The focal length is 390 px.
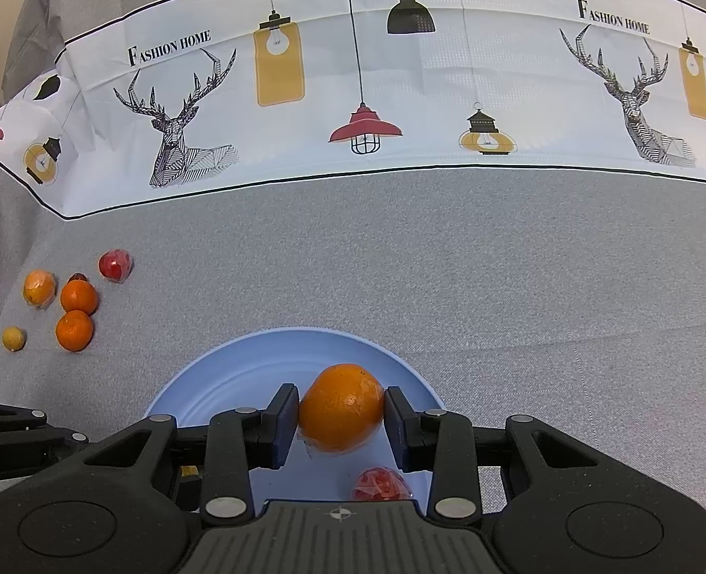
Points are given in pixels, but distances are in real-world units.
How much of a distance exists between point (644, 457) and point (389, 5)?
515mm

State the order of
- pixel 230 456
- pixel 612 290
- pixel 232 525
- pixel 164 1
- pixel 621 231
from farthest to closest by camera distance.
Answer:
pixel 164 1 → pixel 621 231 → pixel 612 290 → pixel 230 456 → pixel 232 525

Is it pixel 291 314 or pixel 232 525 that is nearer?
pixel 232 525

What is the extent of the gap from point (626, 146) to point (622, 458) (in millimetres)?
388

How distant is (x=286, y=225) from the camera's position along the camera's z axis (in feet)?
1.158

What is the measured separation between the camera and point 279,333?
24.6 cm

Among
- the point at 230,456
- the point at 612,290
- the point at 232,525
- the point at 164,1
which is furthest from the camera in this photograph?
the point at 164,1

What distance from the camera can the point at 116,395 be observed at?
10.07 inches

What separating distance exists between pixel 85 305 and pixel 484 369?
341 millimetres

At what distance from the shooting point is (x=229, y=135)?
44.7 cm

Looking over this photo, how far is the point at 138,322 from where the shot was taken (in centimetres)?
30.1

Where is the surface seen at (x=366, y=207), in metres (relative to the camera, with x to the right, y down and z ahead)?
(0.012, -0.074, 0.354)

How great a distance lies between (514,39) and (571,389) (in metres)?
0.415

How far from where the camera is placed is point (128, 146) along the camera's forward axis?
1.549ft

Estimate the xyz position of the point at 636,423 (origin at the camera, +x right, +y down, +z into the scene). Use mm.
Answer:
(188, 87, 195)

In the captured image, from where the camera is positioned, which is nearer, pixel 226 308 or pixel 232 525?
pixel 232 525

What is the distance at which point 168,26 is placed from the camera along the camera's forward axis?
40.4 centimetres

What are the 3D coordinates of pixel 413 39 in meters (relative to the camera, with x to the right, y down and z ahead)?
(0.074, -0.300, 0.400)

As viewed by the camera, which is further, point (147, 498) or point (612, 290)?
point (612, 290)

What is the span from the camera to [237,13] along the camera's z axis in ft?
1.320

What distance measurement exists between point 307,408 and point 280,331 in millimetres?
113

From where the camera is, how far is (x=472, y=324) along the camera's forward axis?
0.866 ft

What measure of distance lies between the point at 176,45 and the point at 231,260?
13.81 inches
